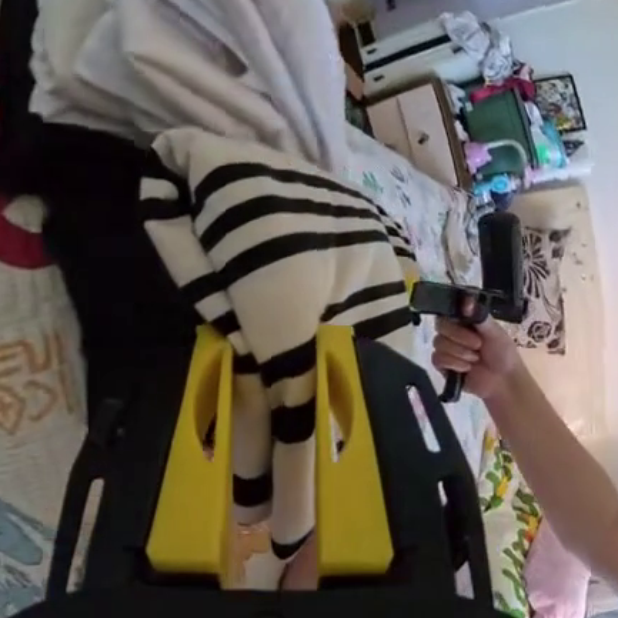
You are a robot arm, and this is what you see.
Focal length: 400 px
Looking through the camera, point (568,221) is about one hundred seventy-four centimetres away.
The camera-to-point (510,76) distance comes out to one hundred fifty-two centimetres.
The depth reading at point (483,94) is one hundred fifty-nine centimetres.
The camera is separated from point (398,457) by eight centimetres.
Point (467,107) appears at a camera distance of one hundred sixty-five centimetres.
